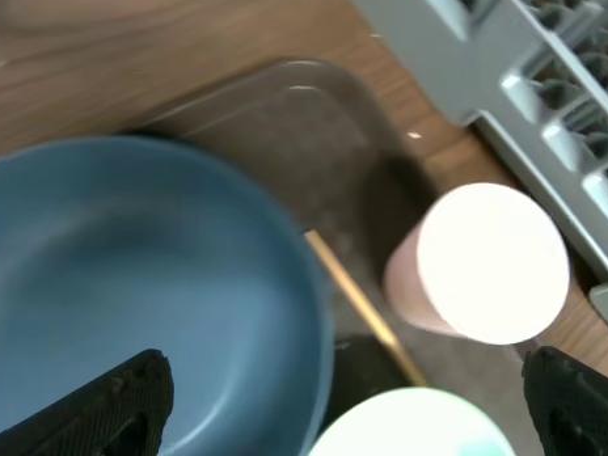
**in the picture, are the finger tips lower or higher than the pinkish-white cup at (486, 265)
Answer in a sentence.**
In the picture, the finger tips appear lower than the pinkish-white cup at (486, 265).

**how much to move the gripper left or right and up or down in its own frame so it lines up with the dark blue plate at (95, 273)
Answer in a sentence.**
To line the gripper up with the dark blue plate at (95, 273) in its own frame, it should move 5.4 inches left and 2.2 inches down.

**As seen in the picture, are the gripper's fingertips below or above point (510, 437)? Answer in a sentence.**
In the picture, the gripper's fingertips are above point (510, 437).

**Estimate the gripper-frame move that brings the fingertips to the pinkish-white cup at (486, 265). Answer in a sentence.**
Move the gripper 2.6 inches right, 1.4 inches down and 3.9 inches forward.

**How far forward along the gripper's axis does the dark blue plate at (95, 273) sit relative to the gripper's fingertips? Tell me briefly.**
Something like 4.9 inches.

